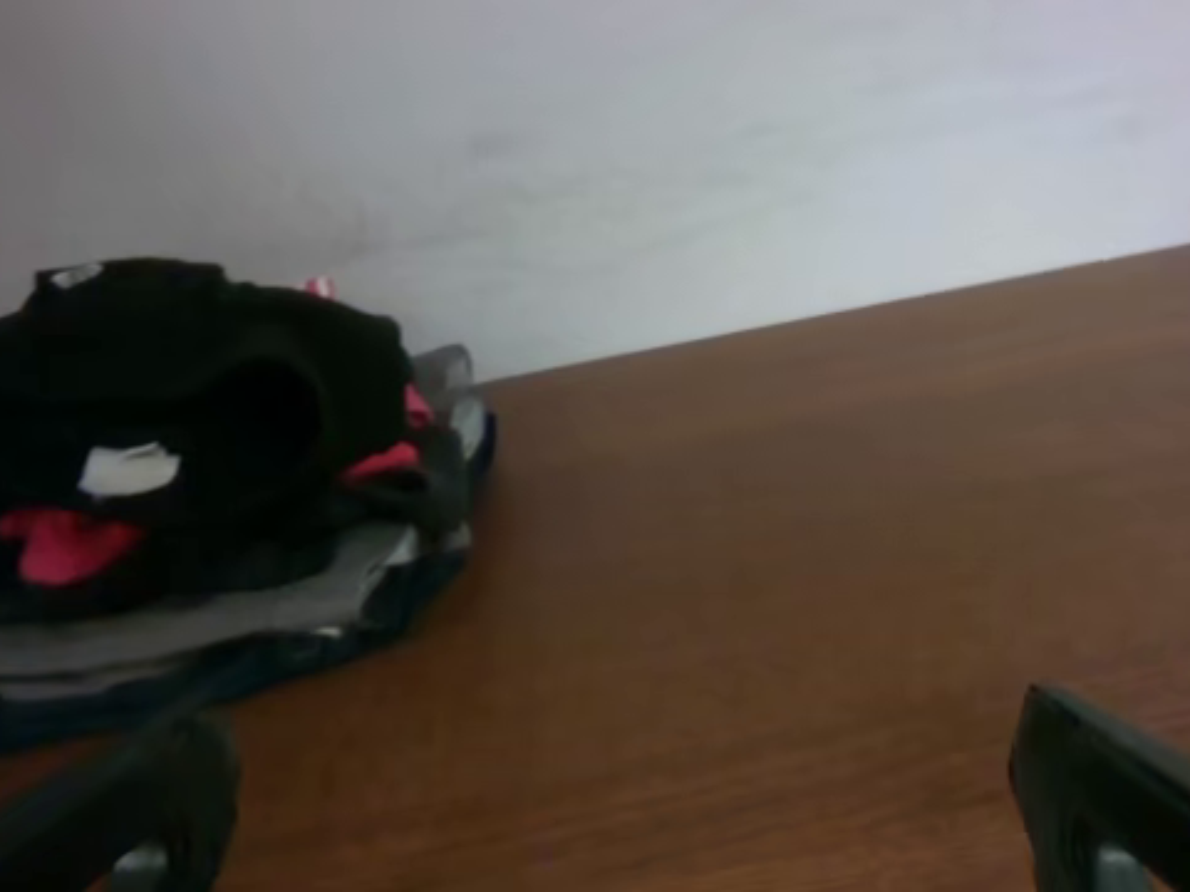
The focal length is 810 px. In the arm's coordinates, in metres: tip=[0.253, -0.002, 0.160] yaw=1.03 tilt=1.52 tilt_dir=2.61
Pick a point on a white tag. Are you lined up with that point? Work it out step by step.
White tag: at (122, 472)
Where the gripper would land if it went straight down: below the image
Offset right in the image ~ -0.201 m
Offset up in the image ~ 0.189 m
Image right, in the arm's axes = (cos(yaw), sin(yaw)) = (cos(1.03), sin(1.03)) = (0.515, 0.857)
Image up, in the arm's axes = (-sin(yaw), cos(yaw)) = (-0.857, 0.515)
Move = offset right * image right + offset up * image up = -0.201 * (0.515, 0.857) + 0.189 * (-0.857, 0.515) = (-0.265, -0.075) m
Target = tip + move = (0.253, -0.002) + (-0.265, -0.075) = (-0.012, -0.077) m
Length of the move = sqrt((-0.265)**2 + (-0.075)**2) = 0.275 m
Lined up (within 0.02 m)? 0.275 >= 0.02, so no
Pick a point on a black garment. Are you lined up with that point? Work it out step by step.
Black garment: at (239, 372)
Where the gripper would land if it went straight down: below the image
Offset right in the image ~ -0.164 m
Offset up in the image ~ 0.226 m
Image right, in the arm's axes = (cos(yaw), sin(yaw)) = (cos(1.03), sin(1.03)) = (0.515, 0.857)
Image up, in the arm's axes = (-sin(yaw), cos(yaw)) = (-0.857, 0.515)
Move = offset right * image right + offset up * image up = -0.164 * (0.515, 0.857) + 0.226 * (-0.857, 0.515) = (-0.278, -0.024) m
Target = tip + move = (0.253, -0.002) + (-0.278, -0.024) = (-0.025, -0.026) m
Length of the move = sqrt((-0.278)**2 + (-0.024)**2) = 0.279 m
Lined up (within 0.02 m)? 0.279 >= 0.02, so no
